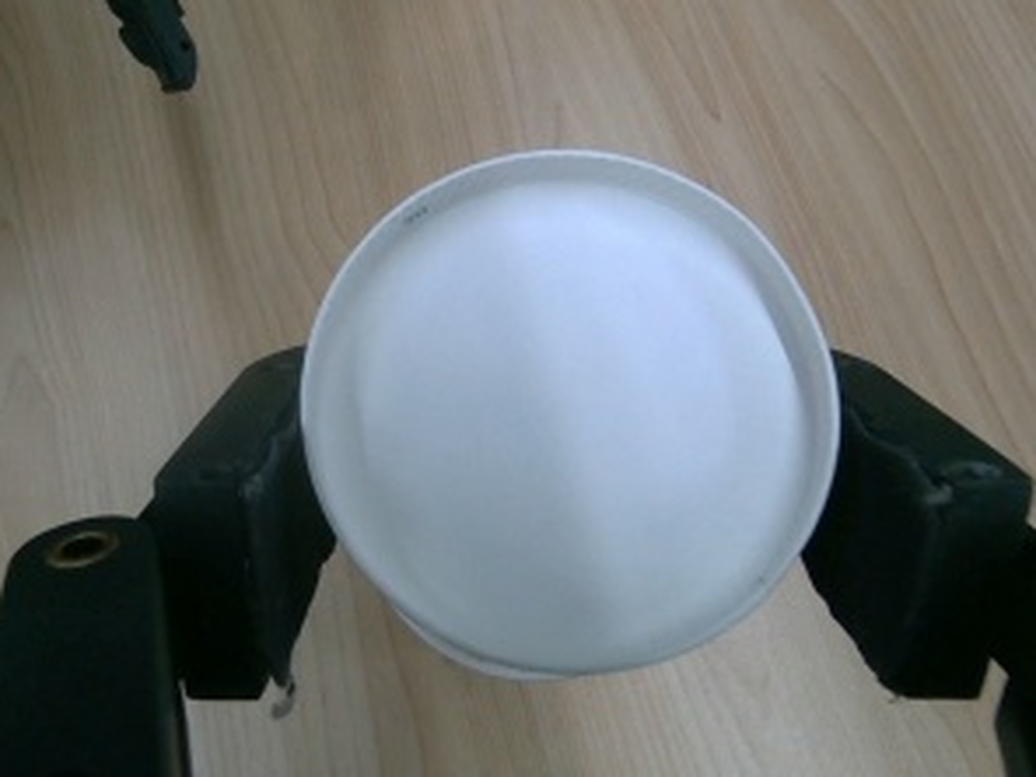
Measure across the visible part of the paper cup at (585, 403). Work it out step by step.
Physical size ≈ 5.4 cm
Edges: (337, 528), (803, 295)
Size in the image = √((803 − 337)² + (528 − 295)²) = 521 px
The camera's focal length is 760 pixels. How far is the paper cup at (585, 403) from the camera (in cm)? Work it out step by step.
Distance from the camera = focal length × physical size ÷ size in the image = 760 × 5.4 ÷ 521 = 7.9 cm
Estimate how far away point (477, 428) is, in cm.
8.0
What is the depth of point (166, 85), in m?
0.23
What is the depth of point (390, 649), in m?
0.25
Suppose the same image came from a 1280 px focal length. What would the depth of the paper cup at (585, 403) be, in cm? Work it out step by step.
Distance from the camera = focal length × physical size ÷ size in the image = 1280 × 5.4 ÷ 521 = 13.3 cm
